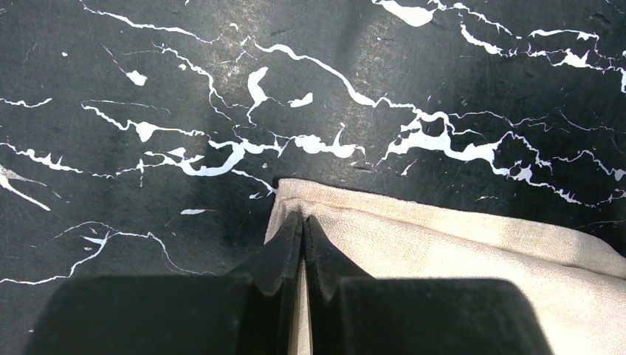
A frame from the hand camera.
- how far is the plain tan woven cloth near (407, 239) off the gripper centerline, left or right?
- Right 5.3 centimeters
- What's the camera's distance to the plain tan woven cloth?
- 16.2 centimeters
